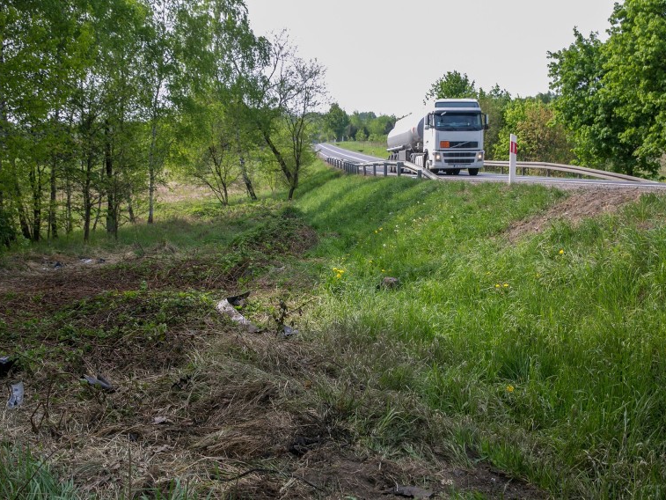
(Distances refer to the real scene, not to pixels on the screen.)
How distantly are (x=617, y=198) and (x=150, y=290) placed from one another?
778 cm

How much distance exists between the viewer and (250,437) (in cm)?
366

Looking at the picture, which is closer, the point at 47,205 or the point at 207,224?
the point at 47,205

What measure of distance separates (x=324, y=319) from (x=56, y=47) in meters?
12.6

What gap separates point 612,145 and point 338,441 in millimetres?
30166

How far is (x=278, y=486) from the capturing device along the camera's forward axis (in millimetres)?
3175

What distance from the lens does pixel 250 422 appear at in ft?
12.7

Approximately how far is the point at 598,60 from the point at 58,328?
32.2m

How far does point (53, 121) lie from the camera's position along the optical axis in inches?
608

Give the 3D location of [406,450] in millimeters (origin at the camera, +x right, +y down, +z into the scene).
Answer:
(501, 1353, 3704)

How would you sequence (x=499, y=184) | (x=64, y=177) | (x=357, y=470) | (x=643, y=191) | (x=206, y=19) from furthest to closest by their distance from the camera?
1. (x=206, y=19)
2. (x=64, y=177)
3. (x=499, y=184)
4. (x=643, y=191)
5. (x=357, y=470)

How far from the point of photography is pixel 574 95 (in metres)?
31.3

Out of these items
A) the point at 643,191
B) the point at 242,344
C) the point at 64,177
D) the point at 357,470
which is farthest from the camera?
the point at 64,177

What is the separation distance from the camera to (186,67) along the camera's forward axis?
26265 millimetres

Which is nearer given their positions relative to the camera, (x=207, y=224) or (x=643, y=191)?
(x=643, y=191)

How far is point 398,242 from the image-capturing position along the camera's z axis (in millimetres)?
12228

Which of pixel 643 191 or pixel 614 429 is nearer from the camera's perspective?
pixel 614 429

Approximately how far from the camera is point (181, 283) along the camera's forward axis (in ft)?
30.5

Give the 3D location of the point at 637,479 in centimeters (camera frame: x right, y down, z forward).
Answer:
(189, 142, 336)

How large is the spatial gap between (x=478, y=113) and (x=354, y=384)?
21.4 m

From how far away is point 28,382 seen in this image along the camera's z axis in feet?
15.7

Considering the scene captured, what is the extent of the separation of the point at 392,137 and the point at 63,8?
79.2 ft

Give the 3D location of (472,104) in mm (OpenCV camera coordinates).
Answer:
(6144, -6432, 24108)
